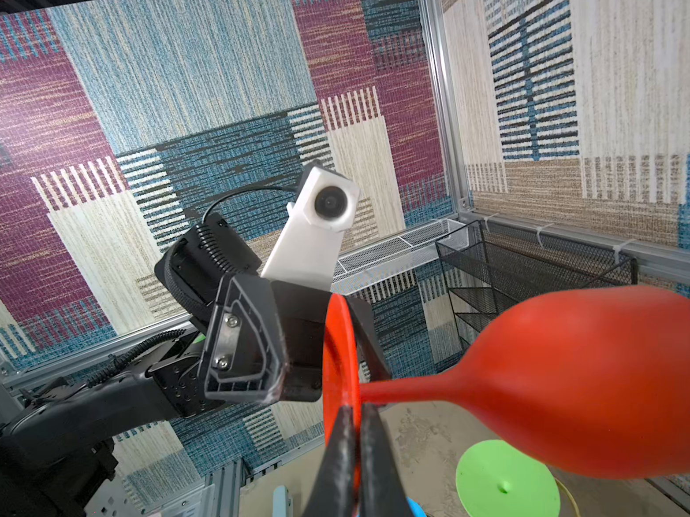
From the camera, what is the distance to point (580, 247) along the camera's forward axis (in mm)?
457

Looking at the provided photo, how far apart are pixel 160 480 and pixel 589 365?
3.116 feet

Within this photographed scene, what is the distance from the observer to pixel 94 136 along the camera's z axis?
54.4cm

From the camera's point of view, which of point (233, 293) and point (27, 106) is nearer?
point (233, 293)

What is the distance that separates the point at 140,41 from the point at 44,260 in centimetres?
40.9

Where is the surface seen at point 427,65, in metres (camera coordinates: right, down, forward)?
(0.189, -0.412, 0.671)

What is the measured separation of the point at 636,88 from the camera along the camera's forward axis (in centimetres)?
35.2

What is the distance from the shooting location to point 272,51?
1.918 ft

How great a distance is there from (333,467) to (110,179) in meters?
0.680

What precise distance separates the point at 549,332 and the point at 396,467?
0.318ft

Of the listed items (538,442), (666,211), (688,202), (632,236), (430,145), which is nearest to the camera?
(538,442)

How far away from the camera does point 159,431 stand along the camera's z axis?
71.3 cm

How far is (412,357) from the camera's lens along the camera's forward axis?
0.857 m

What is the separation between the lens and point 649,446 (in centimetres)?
10.7

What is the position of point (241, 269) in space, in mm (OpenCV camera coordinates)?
(-89, 9, 261)

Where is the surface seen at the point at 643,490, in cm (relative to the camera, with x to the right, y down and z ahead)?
(49.2, 35.7, 47.1)

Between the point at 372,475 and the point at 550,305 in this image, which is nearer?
the point at 372,475

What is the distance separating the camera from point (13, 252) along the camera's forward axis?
0.556m

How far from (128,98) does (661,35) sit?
0.773m

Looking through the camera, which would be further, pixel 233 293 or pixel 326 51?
pixel 326 51

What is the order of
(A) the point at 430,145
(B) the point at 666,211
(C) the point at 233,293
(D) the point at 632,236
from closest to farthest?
(C) the point at 233,293 < (B) the point at 666,211 < (D) the point at 632,236 < (A) the point at 430,145

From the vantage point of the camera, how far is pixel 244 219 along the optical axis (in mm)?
647

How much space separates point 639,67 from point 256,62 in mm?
595
